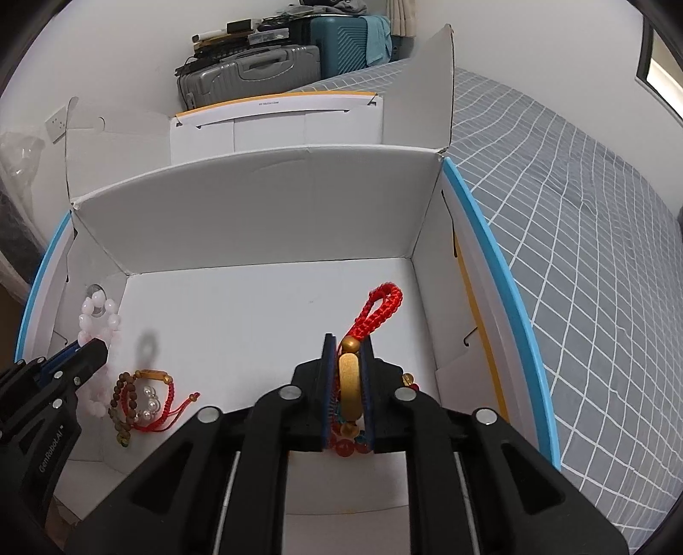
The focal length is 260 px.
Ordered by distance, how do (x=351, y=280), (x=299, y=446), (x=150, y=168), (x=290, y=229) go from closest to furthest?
(x=299, y=446) < (x=290, y=229) < (x=351, y=280) < (x=150, y=168)

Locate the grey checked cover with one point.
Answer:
[576,213]

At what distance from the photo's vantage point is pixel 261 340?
0.206 meters

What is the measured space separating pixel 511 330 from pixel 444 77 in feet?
0.592

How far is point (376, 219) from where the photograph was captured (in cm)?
20.9

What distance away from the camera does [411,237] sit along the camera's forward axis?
0.755 ft

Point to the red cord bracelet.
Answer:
(380, 307)

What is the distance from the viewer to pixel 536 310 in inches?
9.01

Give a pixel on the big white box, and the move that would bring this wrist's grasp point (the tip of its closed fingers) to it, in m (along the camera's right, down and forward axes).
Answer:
[255, 221], offset (-0.076, -0.082, 0.070)

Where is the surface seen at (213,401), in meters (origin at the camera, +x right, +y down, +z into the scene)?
(-0.109, 0.098, 0.173)

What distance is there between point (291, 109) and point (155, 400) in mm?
399

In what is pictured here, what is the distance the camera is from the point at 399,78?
0.253 m

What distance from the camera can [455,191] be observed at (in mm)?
147

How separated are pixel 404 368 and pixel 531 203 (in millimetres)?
360

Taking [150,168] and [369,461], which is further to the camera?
[150,168]

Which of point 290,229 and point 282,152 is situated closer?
point 282,152

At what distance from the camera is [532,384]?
3.30 inches

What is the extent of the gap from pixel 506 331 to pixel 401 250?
0.501 feet

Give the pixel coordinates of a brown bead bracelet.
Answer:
(124, 402)

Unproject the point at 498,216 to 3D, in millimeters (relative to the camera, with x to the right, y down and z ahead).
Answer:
(206, -85, 316)

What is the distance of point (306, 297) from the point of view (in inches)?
9.02
